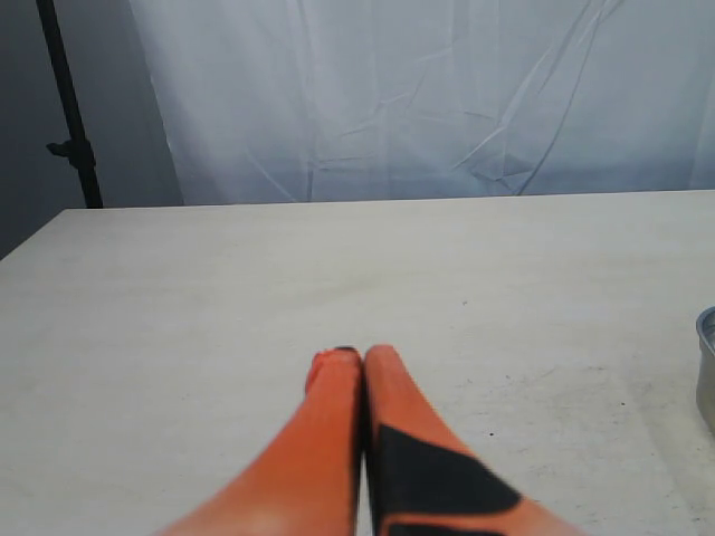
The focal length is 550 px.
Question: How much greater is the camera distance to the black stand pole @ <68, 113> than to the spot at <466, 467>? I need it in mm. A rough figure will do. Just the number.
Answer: 627

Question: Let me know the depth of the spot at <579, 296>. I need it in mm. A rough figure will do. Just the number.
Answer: 488

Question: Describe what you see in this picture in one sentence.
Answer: An orange and black gripper reaches over a pale, mostly bare tabletop, with a round metal container partly in view at the right edge and a pale sheet and a black pole behind.

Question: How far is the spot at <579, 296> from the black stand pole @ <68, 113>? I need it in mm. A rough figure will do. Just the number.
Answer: 634

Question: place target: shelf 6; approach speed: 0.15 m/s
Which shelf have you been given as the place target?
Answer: Shelf 6

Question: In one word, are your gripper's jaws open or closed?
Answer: Closed

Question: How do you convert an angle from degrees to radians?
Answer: Multiply the degrees by pi and divide by 180.

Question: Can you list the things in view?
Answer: A pale table, part of a grey metal container, a black pole, a hanging sheet and your orange and black gripper.

